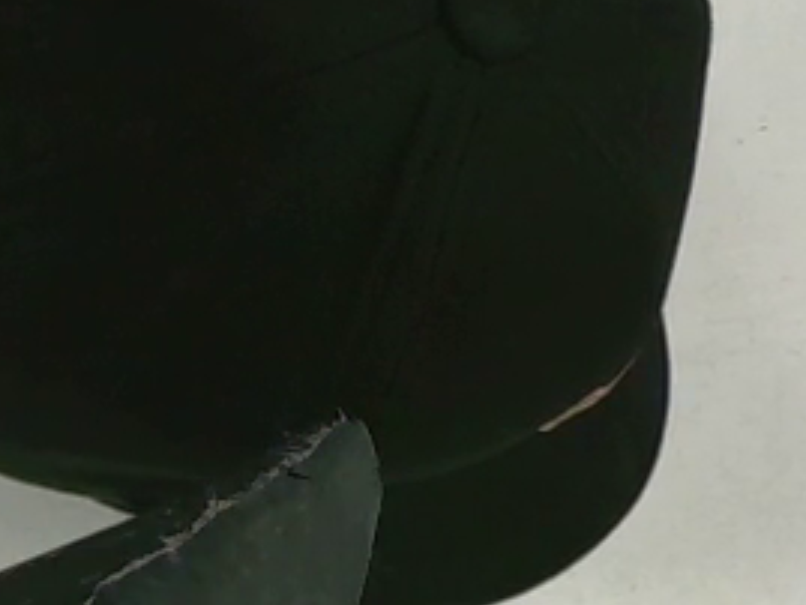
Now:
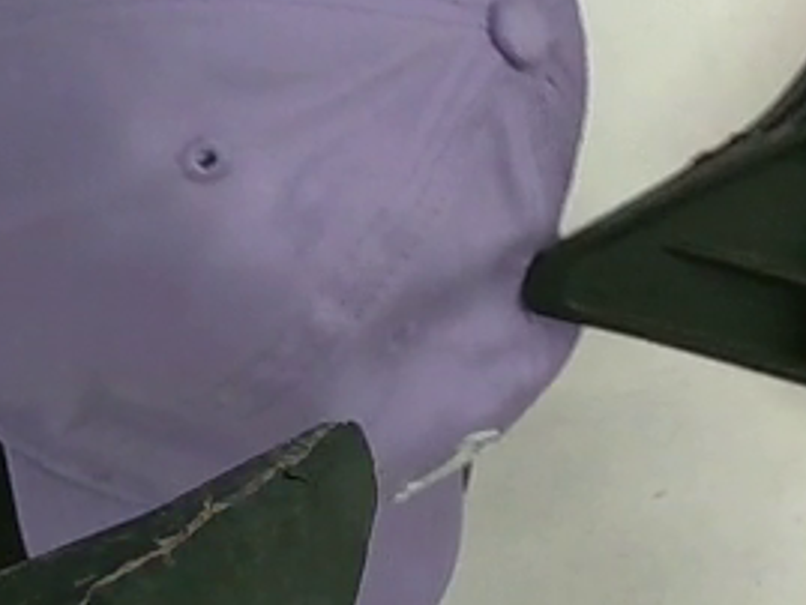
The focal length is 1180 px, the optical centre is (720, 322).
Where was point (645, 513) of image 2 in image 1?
out of view
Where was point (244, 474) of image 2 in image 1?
on the gripper
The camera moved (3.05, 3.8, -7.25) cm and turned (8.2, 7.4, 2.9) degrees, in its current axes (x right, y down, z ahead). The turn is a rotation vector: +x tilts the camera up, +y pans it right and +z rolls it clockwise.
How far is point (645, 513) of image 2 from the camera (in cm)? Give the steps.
Same point in image 1: out of view, so can't triangulate
Estimated depth ≈ 61.2 cm
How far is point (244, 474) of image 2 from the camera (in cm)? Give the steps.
Same point in image 1: it moves with the camera, so can't triangulate
Estimated depth ≈ 12.2 cm
